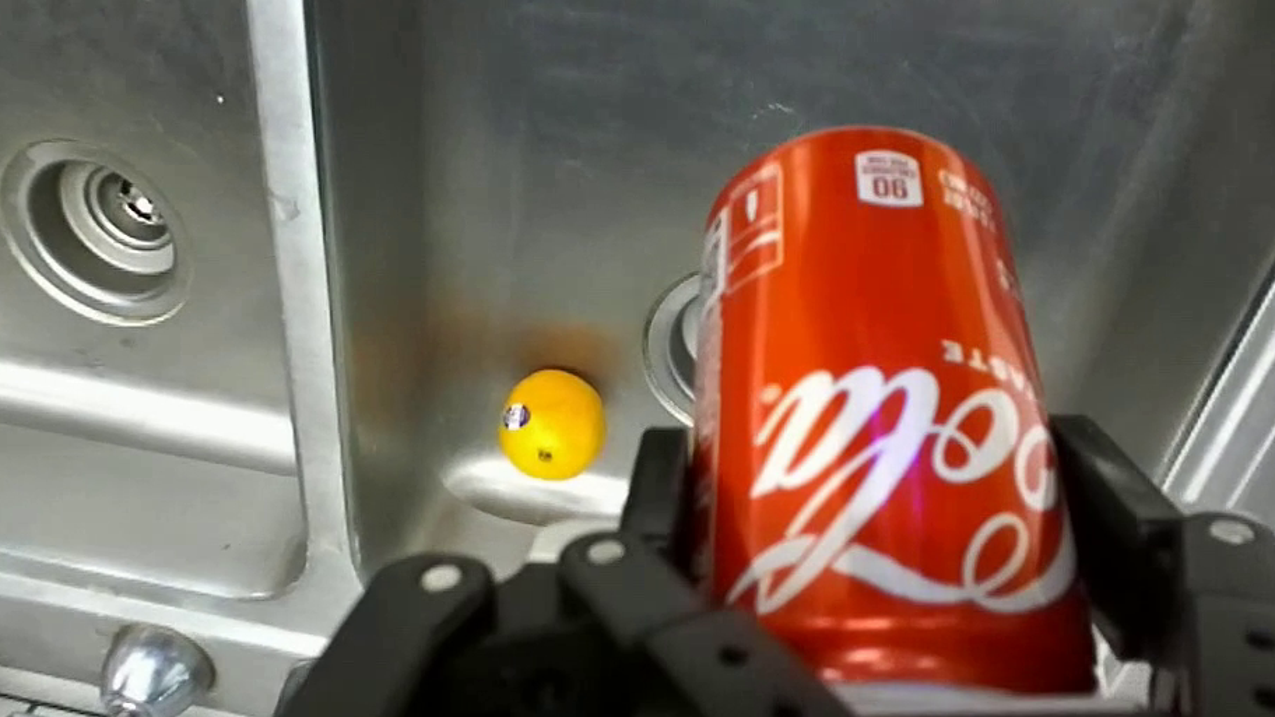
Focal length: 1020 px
**Question:** will need to grip the red can, how wide is it
(in millimetres) No need to be exact. Tell me briefly.
**Answer:** Maybe 51 mm.

**Question:** Give me the depth of the sink. (in millimetres) No need to be exact. Tell me briefly.
**Answer:** Estimated at 415 mm.

**Question:** Need to know the nearer one: the fruit or the red can. Tell me briefly.
**Answer:** Going with the red can.

